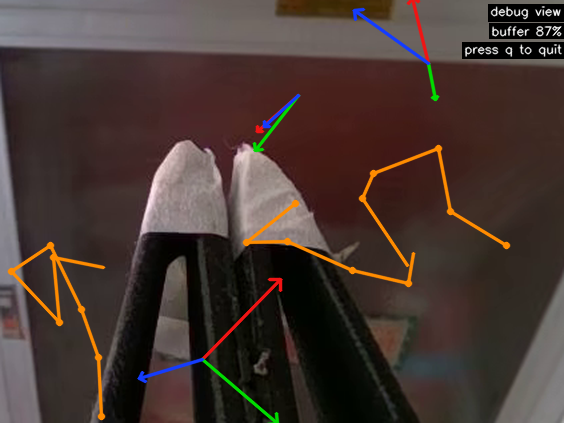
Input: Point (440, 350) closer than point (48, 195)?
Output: no
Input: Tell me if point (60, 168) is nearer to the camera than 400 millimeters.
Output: no
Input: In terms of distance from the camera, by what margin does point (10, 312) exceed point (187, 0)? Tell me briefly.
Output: Something like 227 millimeters.
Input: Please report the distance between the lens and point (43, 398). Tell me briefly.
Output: Depth: 1028 millimeters.
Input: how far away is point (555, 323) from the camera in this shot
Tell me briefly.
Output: Approximately 974 millimeters.
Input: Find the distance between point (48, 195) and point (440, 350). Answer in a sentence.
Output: I get 474 millimeters.
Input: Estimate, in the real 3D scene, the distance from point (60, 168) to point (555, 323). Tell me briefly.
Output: Around 549 millimeters, point to point.
